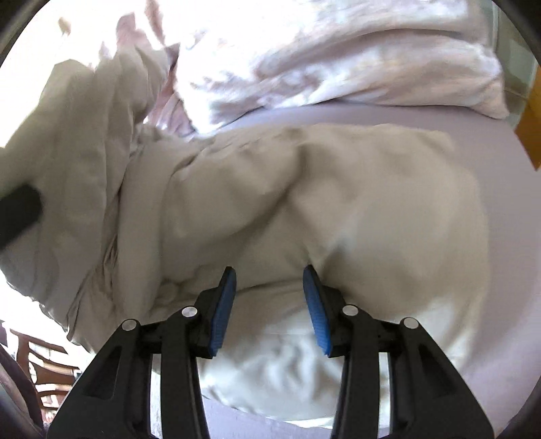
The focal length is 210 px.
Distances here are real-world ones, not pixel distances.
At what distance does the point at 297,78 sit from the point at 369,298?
266mm

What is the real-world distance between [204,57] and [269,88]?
10.8cm

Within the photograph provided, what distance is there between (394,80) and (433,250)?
0.691ft

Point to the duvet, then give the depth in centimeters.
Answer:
[338,61], 19.7 centimeters

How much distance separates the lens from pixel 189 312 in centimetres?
7.3

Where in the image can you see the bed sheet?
(507, 236)

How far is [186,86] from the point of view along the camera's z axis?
25.0 cm

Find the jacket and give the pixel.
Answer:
[338,203]

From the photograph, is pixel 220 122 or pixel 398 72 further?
pixel 220 122

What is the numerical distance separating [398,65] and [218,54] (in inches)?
9.11

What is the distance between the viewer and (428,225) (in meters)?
0.09

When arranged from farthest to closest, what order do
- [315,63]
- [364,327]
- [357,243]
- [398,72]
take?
[315,63] → [398,72] → [357,243] → [364,327]

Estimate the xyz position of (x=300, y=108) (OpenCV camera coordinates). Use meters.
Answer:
(0.037, -0.136, 0.227)

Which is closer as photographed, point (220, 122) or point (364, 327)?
point (364, 327)

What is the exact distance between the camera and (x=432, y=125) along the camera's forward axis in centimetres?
17.9

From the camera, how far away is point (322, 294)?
0.09 meters

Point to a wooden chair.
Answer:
(41, 365)

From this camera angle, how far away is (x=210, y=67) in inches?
8.84

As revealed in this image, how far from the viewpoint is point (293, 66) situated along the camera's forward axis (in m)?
0.22

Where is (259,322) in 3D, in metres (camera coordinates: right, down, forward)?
(-0.006, 0.060, 0.109)

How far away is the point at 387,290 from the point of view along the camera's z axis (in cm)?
9.3
